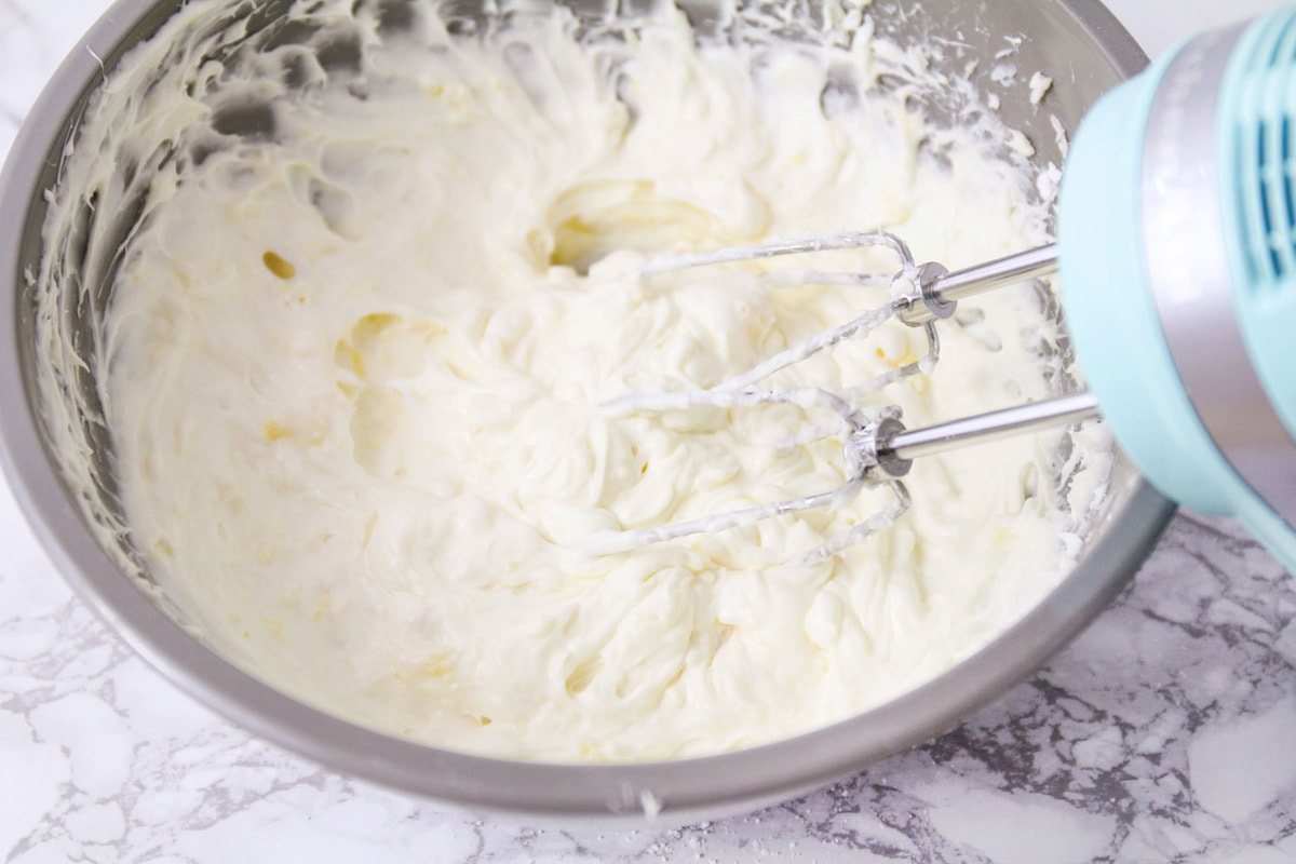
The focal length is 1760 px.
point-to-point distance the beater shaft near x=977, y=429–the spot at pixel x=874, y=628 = 9.8 cm.
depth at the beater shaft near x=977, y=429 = 42.5 cm.
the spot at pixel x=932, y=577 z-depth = 51.6 cm.
